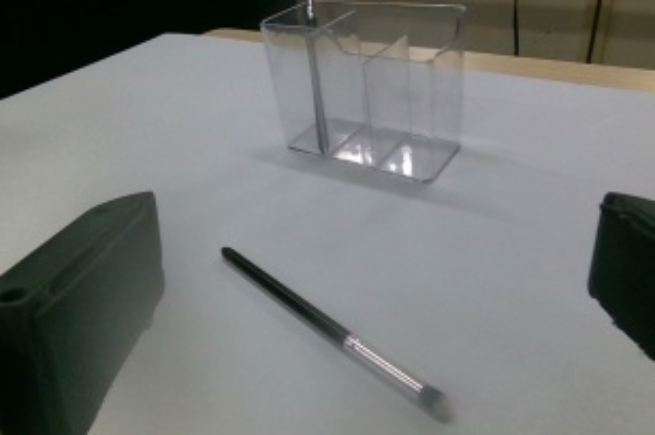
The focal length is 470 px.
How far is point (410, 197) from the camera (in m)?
0.30
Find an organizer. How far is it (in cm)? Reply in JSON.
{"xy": [363, 62], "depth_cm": 28.3}
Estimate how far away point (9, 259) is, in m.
0.30
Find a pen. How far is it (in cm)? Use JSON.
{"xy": [412, 387], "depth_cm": 18.9}
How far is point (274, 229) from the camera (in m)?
0.29
